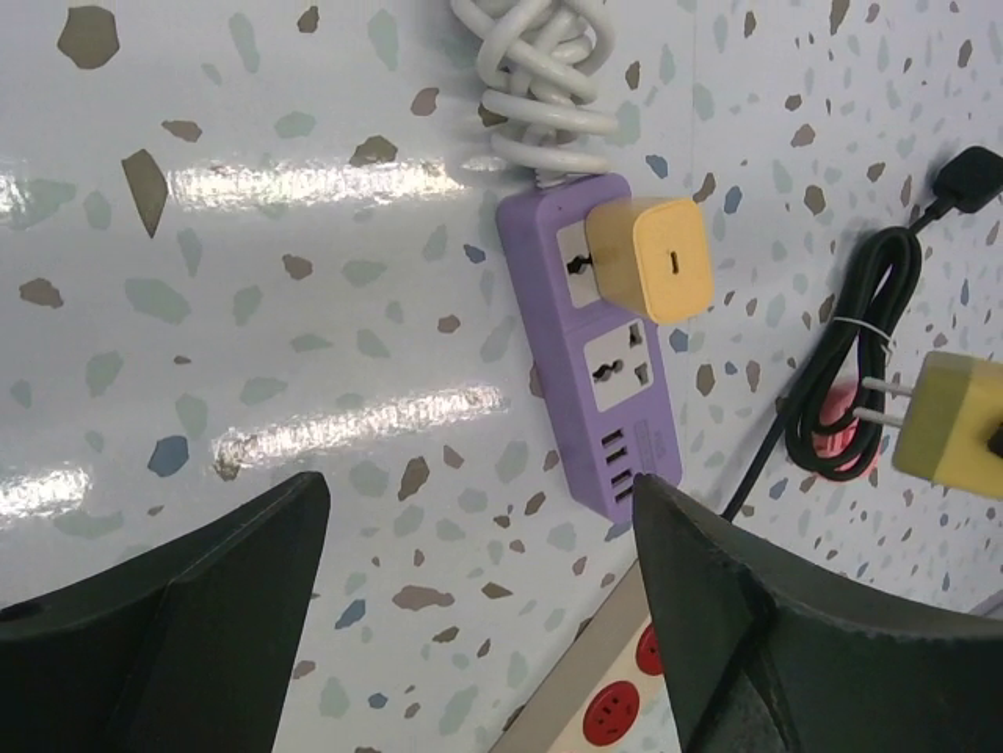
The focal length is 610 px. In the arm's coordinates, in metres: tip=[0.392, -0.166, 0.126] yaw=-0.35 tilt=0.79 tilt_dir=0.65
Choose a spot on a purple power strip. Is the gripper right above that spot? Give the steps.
Purple power strip: pixel (607, 446)
Where the gripper would land: (351, 391)
Error right in the image ≈ 0.108 m
Error up in the image ≈ -0.032 m
Image right, in the arm's axes = (cos(yaw), sin(yaw)) = (cos(-0.35), sin(-0.35)) = (0.939, -0.343)
Image up, in the arm's axes = (-sin(yaw), cos(yaw)) = (0.343, 0.939)
Move = error right · image right + error up · image up = 0.108 · (0.939, -0.343) + (-0.032) · (0.343, 0.939) = (0.090, -0.067) m
Target = tip + move = (0.392, -0.166) + (0.090, -0.067) = (0.482, -0.233) m
Length of the move = √(0.090² + (-0.067)²) = 0.112 m
Lined up (within 0.02 m)? 0.112 ≥ 0.02, so no
